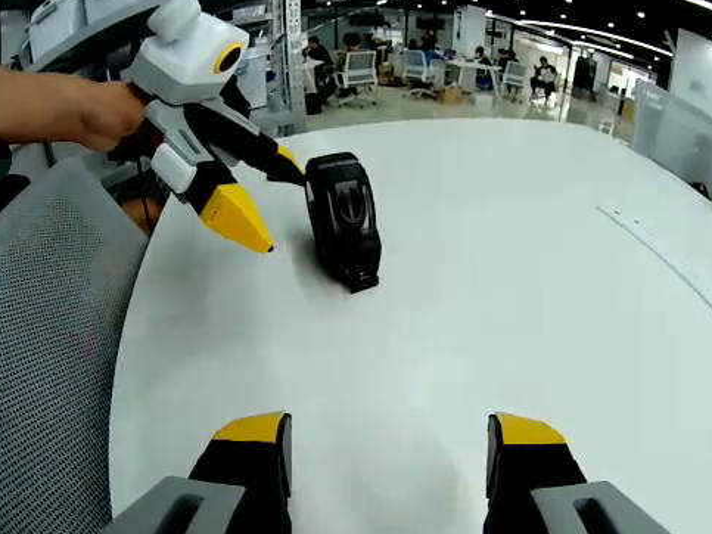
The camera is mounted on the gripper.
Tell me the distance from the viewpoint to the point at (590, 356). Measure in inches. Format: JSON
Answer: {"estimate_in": 6.7}
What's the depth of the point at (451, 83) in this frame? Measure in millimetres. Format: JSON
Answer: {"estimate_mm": 3899}
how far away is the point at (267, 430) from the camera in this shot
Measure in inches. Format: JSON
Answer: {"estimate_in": 3.6}
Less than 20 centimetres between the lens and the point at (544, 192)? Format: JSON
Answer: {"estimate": false}
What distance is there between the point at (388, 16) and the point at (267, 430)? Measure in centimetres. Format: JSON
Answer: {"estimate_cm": 632.1}
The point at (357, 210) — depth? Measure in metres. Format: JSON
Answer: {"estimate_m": 0.220}
